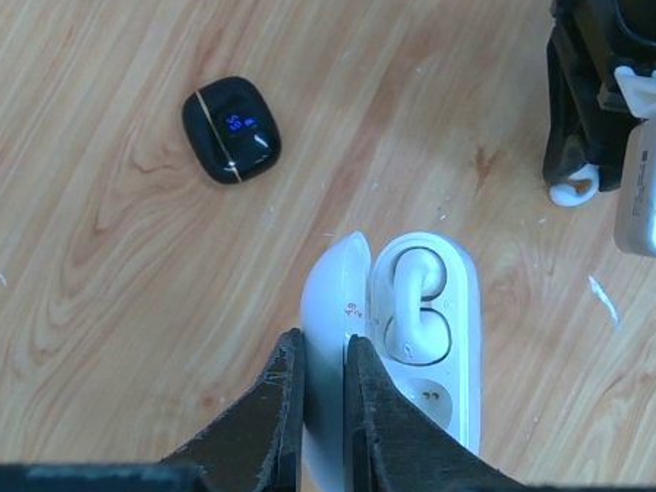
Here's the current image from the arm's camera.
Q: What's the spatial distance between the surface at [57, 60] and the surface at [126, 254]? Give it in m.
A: ~0.114 m
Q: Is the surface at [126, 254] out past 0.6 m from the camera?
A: no
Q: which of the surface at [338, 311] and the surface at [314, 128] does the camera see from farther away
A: the surface at [314, 128]
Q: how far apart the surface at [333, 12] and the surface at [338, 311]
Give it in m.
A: ~0.260 m
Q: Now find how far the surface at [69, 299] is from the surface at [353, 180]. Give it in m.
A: ~0.166 m
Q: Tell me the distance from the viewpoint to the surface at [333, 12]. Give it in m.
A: ~0.356 m
